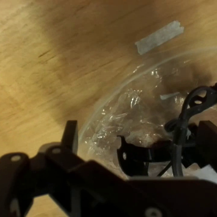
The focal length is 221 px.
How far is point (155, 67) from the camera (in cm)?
21.1
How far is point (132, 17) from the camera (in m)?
0.186
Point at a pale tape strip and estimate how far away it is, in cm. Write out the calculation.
Position in the image: (159, 37)
Edge pixels: (137, 49), (180, 25)
Span in the image = sqrt((180 - 137)**2 + (49 - 25)**2) = 49 px
Real span ~ 4.1 cm
Depth = focal length * real span / span in the image = 221 * 4.1 / 49 = 18.5 cm
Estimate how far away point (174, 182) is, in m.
0.093
